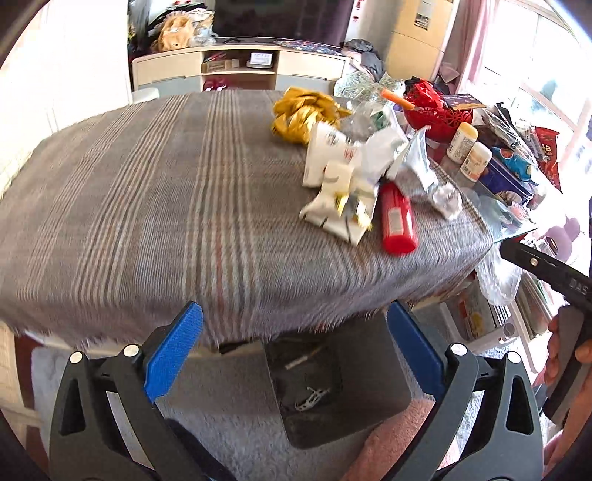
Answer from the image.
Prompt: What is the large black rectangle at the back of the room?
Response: A television

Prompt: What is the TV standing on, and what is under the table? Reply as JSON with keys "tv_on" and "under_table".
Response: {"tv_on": "cabinet", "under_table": "dark grey bin"}

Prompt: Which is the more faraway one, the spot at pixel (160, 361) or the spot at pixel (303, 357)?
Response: the spot at pixel (303, 357)

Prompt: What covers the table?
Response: A striped grey-brown cloth

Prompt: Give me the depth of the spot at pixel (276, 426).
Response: approx. 14.2 in

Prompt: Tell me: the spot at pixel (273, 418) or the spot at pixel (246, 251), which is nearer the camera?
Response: the spot at pixel (246, 251)

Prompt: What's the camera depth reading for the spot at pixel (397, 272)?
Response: approx. 8.0 in

